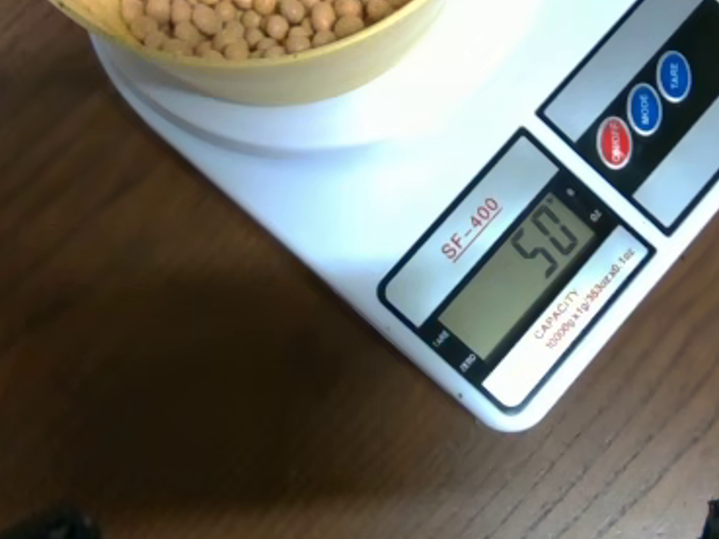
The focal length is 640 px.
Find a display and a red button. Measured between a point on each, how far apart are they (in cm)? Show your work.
Display: pixel (523, 271), depth ≈ 18.1 cm
Red button: pixel (614, 131), depth ≈ 18.8 cm
Gap in the image plane ≈ 5.2 cm
Depth gap = 18.8 - 18.1 = 0.7 cm
Total distance = √(gap in the image plane² + depth gap²) = √(5.2² + 0.7²) = 5.2 cm
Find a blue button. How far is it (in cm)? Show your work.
Pixel: (675, 72)
Opposite edges: (674, 51), (674, 102)
Apparent size = 102 - 51 = 51 px
Real size ≈ 1.6 cm
Depth = focal length × real size / apparent size = 640 × 1.6 / 51 = 20.1 cm
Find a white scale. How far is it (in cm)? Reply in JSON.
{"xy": [491, 193], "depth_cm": 18.2}
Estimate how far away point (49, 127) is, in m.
0.20
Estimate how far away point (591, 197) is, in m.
0.19
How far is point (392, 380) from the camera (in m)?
0.19
